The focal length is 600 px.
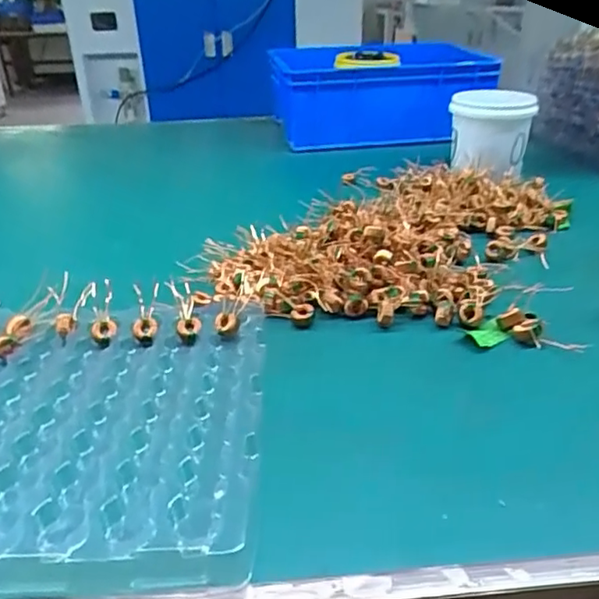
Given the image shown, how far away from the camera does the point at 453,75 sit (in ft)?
3.40

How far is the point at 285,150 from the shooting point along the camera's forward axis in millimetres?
1135

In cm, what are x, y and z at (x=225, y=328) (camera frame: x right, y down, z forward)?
(-6.4, 2.5, 51.7)

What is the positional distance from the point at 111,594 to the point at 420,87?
3.201 feet

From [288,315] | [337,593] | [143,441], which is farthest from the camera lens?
[288,315]

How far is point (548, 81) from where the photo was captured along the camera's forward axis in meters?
0.99

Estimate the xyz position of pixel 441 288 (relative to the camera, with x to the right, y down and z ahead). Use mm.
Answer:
(136, -11, 570)

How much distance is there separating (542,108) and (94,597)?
3.374ft

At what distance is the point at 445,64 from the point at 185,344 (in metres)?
0.75

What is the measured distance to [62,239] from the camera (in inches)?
61.89

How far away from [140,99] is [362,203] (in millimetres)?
2068

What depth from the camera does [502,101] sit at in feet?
2.75

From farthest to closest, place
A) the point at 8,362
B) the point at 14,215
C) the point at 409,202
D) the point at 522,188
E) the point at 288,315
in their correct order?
the point at 14,215
the point at 522,188
the point at 409,202
the point at 288,315
the point at 8,362

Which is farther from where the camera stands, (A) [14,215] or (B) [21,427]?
(A) [14,215]

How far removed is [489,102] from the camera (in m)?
0.85

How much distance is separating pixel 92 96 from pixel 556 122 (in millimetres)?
2168

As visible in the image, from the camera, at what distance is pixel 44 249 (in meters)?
1.57

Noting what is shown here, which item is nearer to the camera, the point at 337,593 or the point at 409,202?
the point at 337,593

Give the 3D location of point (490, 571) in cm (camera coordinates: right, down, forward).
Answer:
(9.8, 13.9, 30.5)

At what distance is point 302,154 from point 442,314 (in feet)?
2.11

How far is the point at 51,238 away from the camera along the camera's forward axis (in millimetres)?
1567

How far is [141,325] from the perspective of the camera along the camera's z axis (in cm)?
51.5

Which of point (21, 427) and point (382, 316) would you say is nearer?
point (21, 427)
